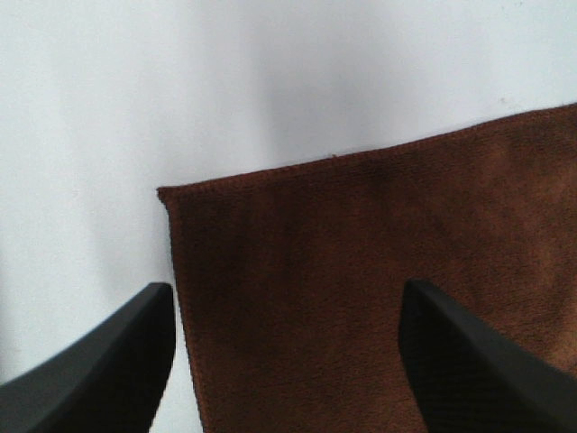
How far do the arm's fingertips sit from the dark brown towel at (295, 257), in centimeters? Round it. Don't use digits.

six centimetres

